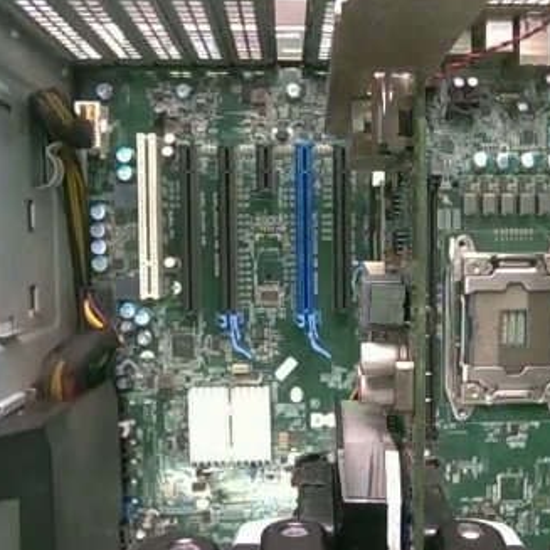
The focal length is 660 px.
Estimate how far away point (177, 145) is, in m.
0.352
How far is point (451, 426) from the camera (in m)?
0.372
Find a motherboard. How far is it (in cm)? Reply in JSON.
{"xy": [248, 254], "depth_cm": 36.0}
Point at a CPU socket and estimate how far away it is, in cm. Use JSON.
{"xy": [512, 318], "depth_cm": 36.8}
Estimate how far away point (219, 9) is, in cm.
27.0
